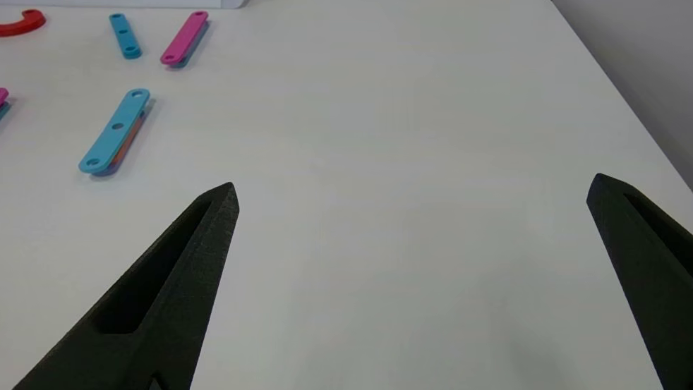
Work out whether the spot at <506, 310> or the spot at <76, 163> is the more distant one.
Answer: spot at <76, 163>
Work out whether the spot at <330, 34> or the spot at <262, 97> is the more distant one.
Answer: spot at <330, 34>
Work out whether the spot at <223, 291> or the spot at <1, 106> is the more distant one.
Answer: spot at <1, 106>
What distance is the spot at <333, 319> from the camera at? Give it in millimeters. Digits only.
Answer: 249
